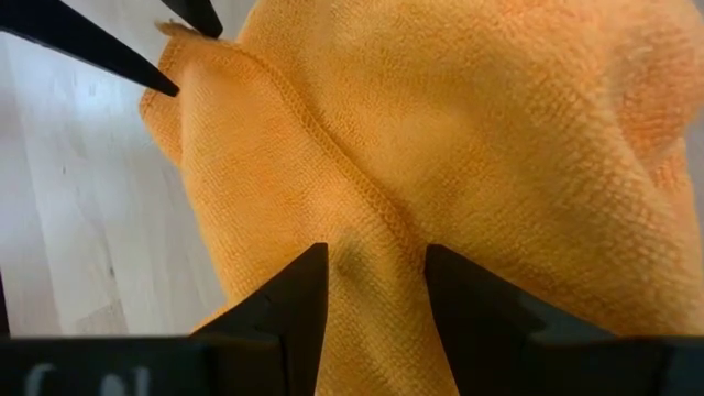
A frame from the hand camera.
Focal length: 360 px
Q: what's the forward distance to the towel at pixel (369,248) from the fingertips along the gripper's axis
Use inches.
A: Around 0.3 in to go.
